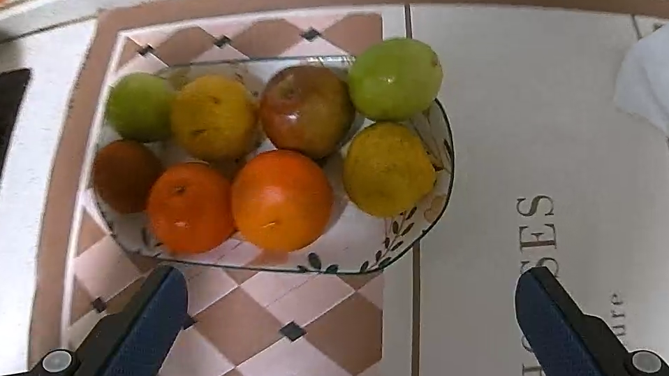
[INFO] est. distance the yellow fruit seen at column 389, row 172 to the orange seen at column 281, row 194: 65 mm.
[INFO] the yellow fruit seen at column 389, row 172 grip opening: 54 mm.
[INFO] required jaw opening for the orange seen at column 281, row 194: 61 mm.
